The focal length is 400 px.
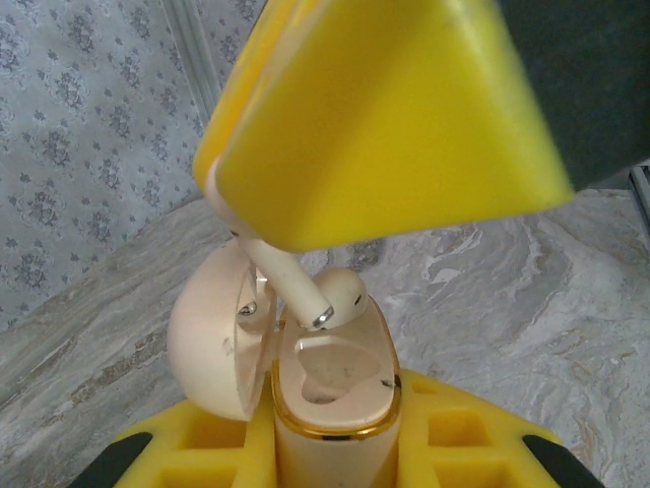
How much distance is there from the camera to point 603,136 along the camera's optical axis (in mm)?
41

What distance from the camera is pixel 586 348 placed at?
33.3 cm

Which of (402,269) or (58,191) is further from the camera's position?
(58,191)

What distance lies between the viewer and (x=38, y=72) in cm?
53.2

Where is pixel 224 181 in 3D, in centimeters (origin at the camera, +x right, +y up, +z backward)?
(-1.3, 0.8, -4.9)

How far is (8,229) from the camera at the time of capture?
51.3cm

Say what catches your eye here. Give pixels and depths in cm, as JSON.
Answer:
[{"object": "earbud", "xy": [343, 293], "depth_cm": 8.5}, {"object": "charging case", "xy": [335, 412], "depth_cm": 6.0}]

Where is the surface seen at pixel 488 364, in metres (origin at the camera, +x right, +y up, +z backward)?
(0.134, -0.101, -0.336)

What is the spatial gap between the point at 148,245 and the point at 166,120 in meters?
0.255

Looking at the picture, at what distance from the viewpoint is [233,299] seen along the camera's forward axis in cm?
6.4

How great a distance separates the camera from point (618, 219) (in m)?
0.478

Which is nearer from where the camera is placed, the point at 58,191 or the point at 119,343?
the point at 119,343

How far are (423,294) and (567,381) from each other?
153mm

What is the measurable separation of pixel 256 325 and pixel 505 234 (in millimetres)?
479

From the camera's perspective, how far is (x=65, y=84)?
56.4 centimetres

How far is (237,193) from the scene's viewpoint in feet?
0.163

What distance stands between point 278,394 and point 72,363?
18.02 inches
